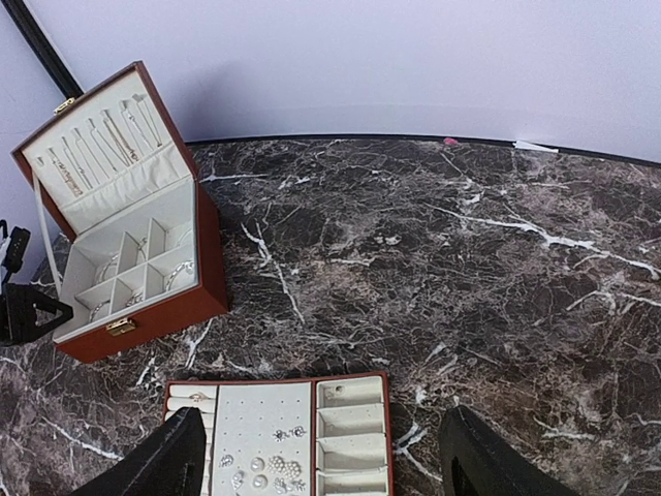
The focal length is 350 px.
camera depth of the spot at 221,147	0.57 m.
est. distance the spot at 366,227 to the spot at 281,207	0.12 m.
depth reading for the spot at 515,135	0.42 m.
camera depth of the spot at 65,86	0.57 m.
